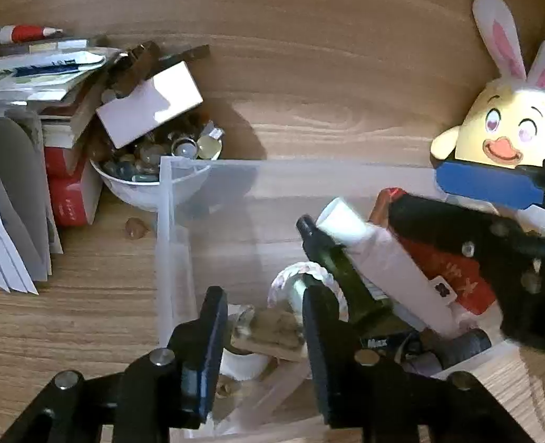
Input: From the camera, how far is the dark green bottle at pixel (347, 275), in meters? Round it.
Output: Around 0.19 meters
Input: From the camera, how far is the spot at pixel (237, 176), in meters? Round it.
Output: Around 0.21 meters
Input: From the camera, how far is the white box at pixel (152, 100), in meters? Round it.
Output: Around 0.20 meters
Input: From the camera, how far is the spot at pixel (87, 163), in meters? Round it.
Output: Around 0.21 meters
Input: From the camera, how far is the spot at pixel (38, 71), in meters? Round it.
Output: Around 0.14 meters
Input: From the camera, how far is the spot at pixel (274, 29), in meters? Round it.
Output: Around 0.25 meters
